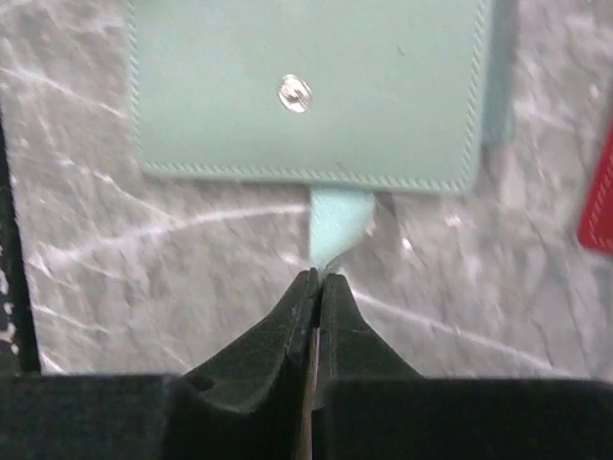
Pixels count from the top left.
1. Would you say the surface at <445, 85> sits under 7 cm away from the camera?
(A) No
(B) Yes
A
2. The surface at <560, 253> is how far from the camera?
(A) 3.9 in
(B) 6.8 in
B
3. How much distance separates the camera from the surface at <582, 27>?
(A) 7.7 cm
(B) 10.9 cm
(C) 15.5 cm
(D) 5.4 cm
C
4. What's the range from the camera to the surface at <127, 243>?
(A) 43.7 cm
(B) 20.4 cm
B
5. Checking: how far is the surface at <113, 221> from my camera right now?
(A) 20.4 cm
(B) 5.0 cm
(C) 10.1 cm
A
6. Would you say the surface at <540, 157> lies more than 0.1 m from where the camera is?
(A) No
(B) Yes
B
